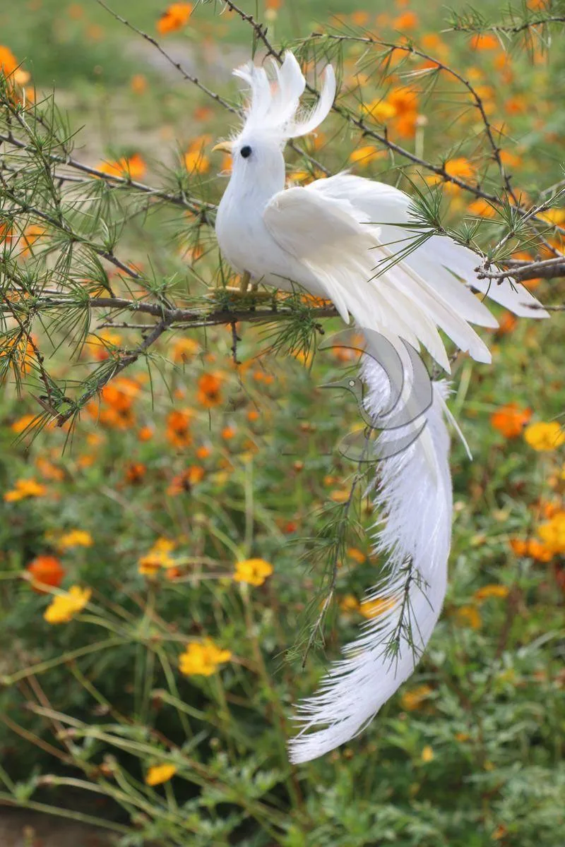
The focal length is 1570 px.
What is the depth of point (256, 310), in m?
0.98
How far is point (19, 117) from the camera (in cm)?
98.6
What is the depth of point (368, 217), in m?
0.94
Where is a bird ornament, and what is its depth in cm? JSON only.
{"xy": [393, 316], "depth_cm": 93.6}
